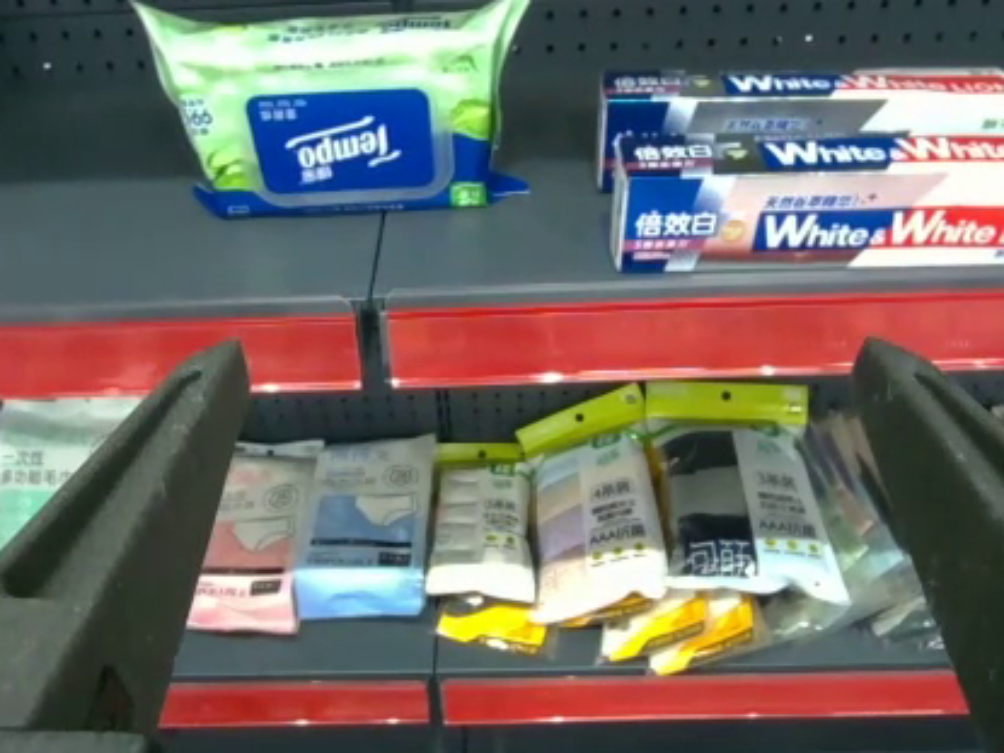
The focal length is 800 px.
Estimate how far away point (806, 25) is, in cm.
57.7
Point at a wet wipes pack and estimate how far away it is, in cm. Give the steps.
Position in the image: (337, 105)
Endpoints: (181, 110), (497, 100)
Size in pixels = √((497 - 181)² + (110 - 100)²) = 316 px
Actual size ≈ 16.3 cm
Distance from the camera = focal length × actual size / size in pixels = 800 × 16.3 / 316 = 41.3 cm
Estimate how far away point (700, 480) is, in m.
0.703
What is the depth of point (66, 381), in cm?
40.6
